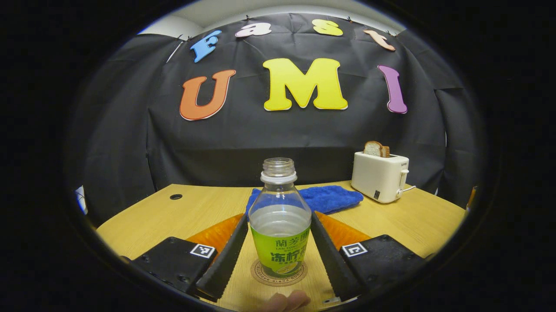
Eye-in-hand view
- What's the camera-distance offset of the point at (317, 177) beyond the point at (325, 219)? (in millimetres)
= 418
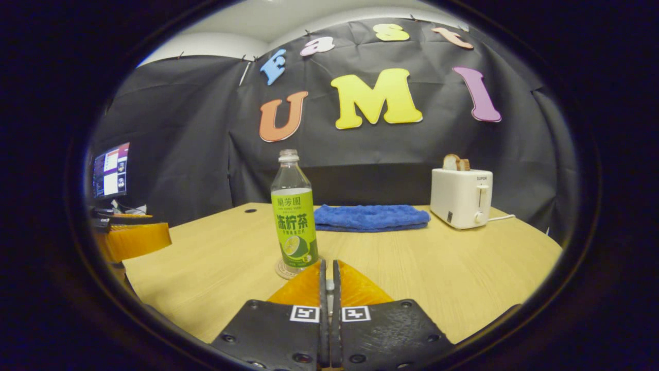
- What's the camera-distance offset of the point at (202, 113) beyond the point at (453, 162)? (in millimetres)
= 377
